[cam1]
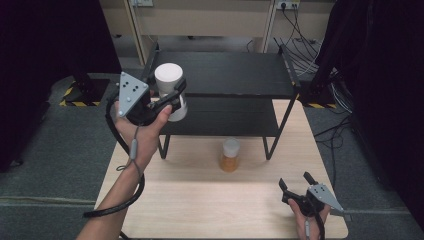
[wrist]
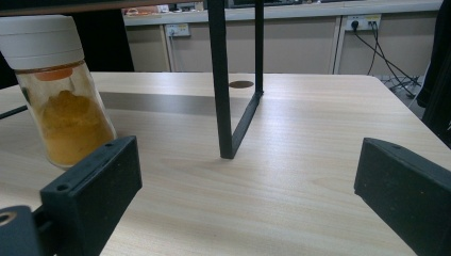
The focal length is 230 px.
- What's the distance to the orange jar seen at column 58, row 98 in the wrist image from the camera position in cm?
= 23.8
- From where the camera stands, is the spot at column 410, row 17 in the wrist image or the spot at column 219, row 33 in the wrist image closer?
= spot at column 219, row 33 in the wrist image
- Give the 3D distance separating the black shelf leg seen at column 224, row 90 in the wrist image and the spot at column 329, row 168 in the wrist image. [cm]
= 14.5
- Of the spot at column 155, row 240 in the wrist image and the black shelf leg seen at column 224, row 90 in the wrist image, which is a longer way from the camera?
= black shelf leg seen at column 224, row 90 in the wrist image
